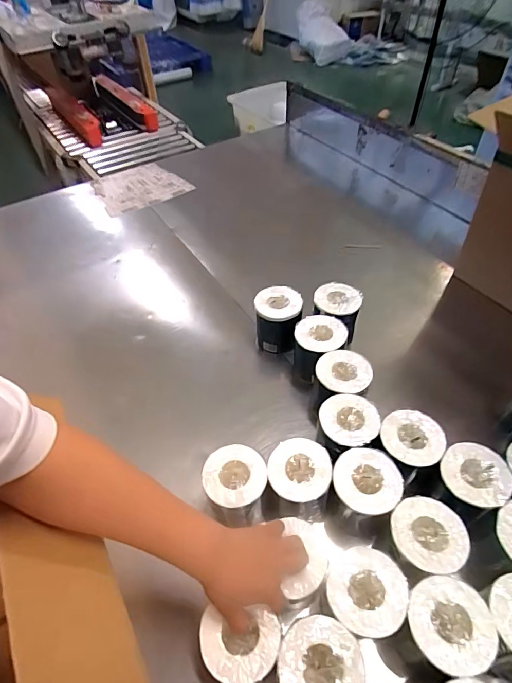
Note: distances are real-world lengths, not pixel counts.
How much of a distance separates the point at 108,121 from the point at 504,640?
7.912ft

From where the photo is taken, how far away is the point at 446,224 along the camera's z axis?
120.6 centimetres

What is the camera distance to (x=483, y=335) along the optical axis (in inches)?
34.90

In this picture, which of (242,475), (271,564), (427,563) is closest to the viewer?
(271,564)

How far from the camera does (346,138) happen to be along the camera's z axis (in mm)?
1417

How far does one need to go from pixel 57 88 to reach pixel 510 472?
2.583 metres

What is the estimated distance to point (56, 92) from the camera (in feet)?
6.912

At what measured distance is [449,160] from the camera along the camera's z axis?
43.32 inches

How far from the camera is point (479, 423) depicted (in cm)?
80.7

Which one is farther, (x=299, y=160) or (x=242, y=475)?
(x=299, y=160)

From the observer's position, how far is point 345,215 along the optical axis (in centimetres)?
136.9

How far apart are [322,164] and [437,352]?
3.064 ft

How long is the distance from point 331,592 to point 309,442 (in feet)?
0.641

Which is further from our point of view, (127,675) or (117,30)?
(117,30)

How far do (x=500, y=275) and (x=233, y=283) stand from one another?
3.115ft

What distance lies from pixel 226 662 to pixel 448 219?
3.982 feet

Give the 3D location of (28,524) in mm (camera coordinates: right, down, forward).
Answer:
(-194, 156, 335)

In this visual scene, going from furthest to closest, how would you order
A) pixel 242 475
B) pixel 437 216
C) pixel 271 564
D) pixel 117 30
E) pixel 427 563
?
pixel 117 30 → pixel 437 216 → pixel 242 475 → pixel 427 563 → pixel 271 564

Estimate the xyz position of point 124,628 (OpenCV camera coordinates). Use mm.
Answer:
(-109, 237, 322)

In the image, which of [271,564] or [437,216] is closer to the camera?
[271,564]

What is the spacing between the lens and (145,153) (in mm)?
1996

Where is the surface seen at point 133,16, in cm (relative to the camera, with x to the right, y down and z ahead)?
(-54.1, -144.2, 180.1)

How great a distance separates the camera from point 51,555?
0.330 meters
